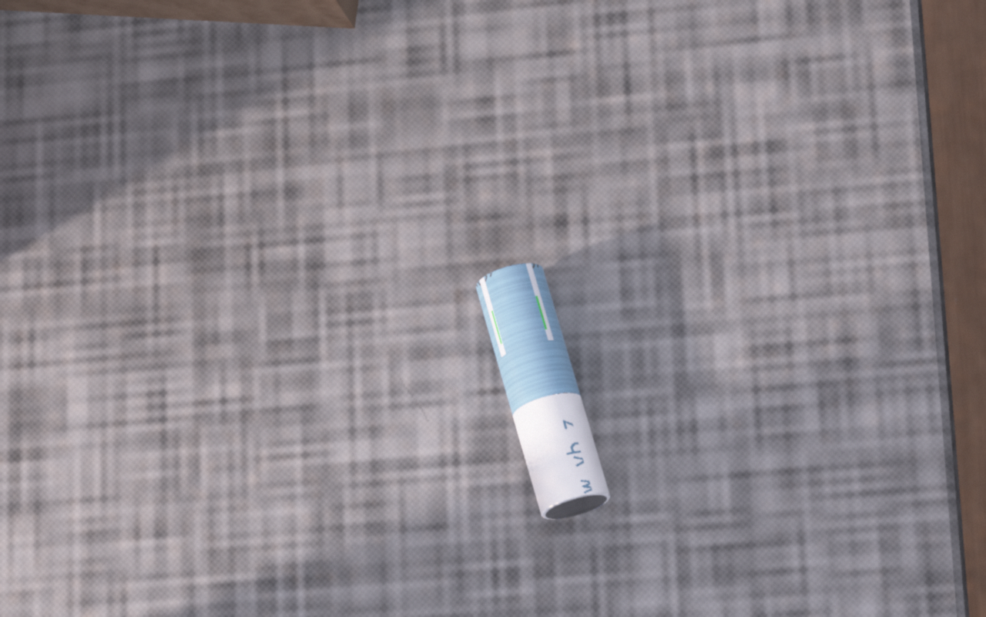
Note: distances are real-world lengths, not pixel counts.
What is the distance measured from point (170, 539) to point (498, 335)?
0.104m

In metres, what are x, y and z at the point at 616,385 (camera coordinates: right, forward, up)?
(0.032, 0.849, -0.020)

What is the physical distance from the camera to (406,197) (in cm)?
87.5

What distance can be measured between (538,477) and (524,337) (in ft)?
0.120

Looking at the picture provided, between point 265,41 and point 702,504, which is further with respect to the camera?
point 265,41

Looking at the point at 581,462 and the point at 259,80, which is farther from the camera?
the point at 259,80

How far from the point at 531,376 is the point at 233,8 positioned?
0.456 ft

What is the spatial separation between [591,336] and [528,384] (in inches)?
1.11

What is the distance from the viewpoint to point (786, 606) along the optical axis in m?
0.824

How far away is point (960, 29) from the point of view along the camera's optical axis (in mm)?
1589

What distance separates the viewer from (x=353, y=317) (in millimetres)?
868

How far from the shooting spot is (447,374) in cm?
85.9

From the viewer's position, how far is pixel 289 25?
0.895 m

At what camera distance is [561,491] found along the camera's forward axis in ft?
2.705

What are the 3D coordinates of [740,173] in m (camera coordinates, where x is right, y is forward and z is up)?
(0.065, 0.858, 0.036)

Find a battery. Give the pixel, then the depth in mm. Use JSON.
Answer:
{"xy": [542, 391], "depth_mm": 833}

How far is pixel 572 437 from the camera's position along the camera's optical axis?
0.829 metres

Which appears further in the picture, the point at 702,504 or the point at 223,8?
the point at 223,8
